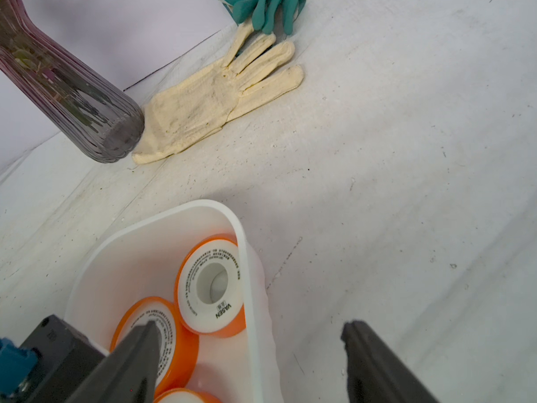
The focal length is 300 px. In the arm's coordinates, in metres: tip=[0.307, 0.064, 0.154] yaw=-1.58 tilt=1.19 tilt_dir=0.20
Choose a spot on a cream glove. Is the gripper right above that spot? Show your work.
Cream glove: at (187, 112)
Spot straight below the gripper: (345, 383)
Gap right in the image ≈ -0.158 m
Gap up in the image ≈ 0.301 m
Image right, in the arm's axes = (cos(yaw), sin(yaw)) = (cos(-1.58), sin(-1.58)) = (-0.009, -1.000)
Image up, in the arm's axes = (-sin(yaw), cos(yaw)) = (1.000, -0.009)
Move = gap right × image right + gap up × image up = -0.158 × (-0.009, -1.000) + 0.301 × (1.000, -0.009) = (0.302, 0.155) m
Target = tip + move = (0.307, 0.064) + (0.302, 0.155) = (0.609, 0.219) m
Distance to move = √(0.302² + 0.155²) = 0.339 m
Lined up (within 0.02 m)? 0.339 ≥ 0.02, so no
